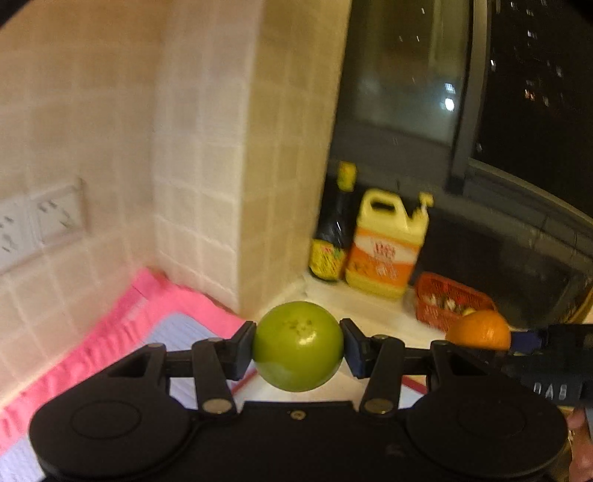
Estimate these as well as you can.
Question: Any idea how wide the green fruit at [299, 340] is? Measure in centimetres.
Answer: 4.4 cm

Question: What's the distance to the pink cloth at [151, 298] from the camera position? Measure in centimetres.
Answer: 44.5 cm

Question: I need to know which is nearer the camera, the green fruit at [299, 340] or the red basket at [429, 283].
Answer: the green fruit

